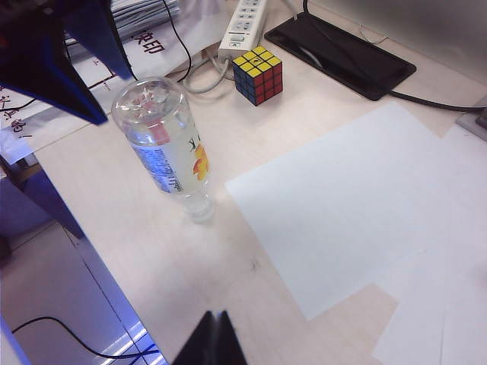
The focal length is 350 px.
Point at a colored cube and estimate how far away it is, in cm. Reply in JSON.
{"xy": [257, 68], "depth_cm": 53.2}
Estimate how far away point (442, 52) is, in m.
0.580
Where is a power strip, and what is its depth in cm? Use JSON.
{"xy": [244, 30], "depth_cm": 62.1}
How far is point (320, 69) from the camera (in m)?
0.603
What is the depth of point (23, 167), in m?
1.012
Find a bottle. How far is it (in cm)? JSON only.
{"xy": [151, 112], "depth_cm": 29.0}
